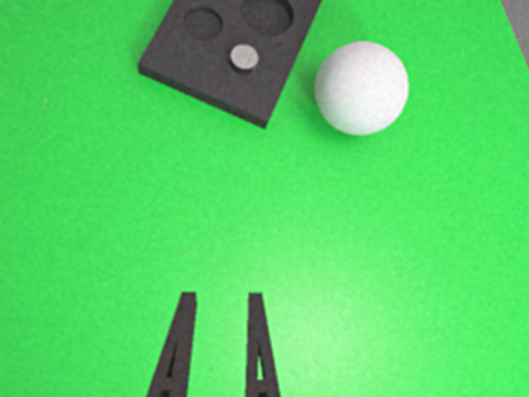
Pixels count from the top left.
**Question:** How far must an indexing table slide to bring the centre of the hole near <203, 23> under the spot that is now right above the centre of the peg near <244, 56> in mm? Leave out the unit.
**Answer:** 38

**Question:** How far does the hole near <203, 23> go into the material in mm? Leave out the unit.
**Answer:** 5

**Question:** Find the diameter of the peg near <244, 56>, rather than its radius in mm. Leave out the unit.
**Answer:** 17

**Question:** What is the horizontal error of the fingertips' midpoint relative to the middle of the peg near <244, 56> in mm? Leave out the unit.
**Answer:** 168

